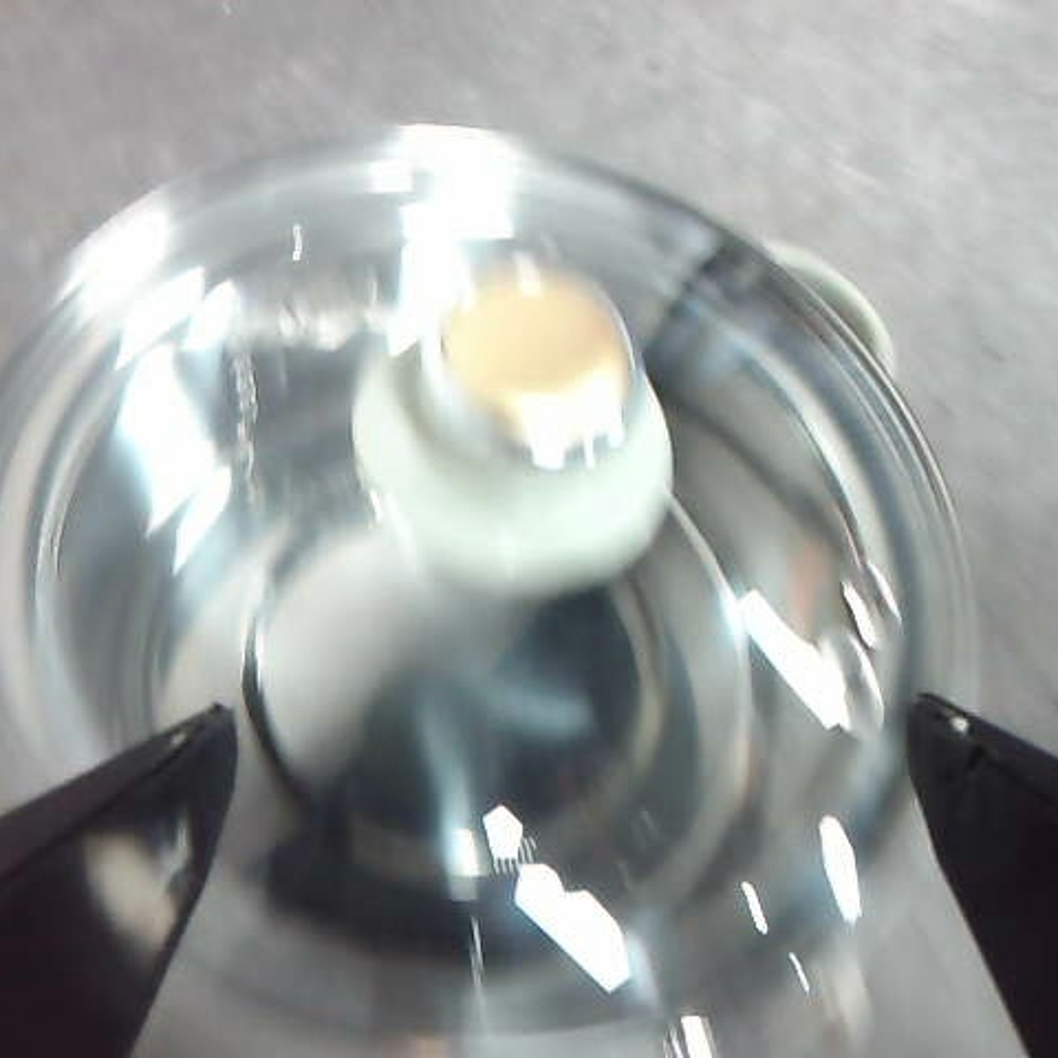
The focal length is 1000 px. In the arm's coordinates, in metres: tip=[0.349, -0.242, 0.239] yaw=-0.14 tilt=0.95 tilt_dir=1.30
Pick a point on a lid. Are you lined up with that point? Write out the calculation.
Lid: pixel (428, 450)
Where the gripper would land if lowered vertically: (454, 1001)
Gap right in the image: about -0.022 m
Gap up in the image: about 0.074 m
Image right, in the arm's axes = (cos(yaw), sin(yaw)) = (cos(-0.14), sin(-0.14)) = (0.990, -0.140)
Image up, in the arm's axes = (-sin(yaw), cos(yaw)) = (0.140, 0.990)
Move = gap right * image right + gap up * image up = -0.022 * (0.990, -0.140) + 0.074 * (0.140, 0.990) = (-0.011, 0.076) m
Target = tip + move = (0.349, -0.242) + (-0.011, 0.076) = (0.338, -0.166) m
Length of the move = sqrt((-0.011)^2 + 0.076^2) = 0.077 m
Lined up (within 0.02 m)? 0.077 >= 0.02, so no
